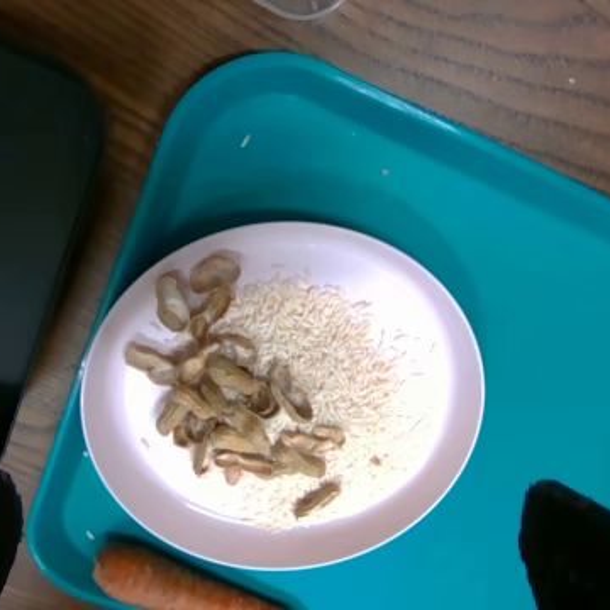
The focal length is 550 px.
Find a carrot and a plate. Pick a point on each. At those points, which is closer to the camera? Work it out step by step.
Carrot: at (144, 582), depth: about 29.3 cm
Plate: at (332, 255), depth: about 24.4 cm
Comparison: 24.4 < 29.3
Closer to the camera: plate
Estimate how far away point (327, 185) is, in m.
0.237
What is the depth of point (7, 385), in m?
0.266
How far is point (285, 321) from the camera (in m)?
0.250
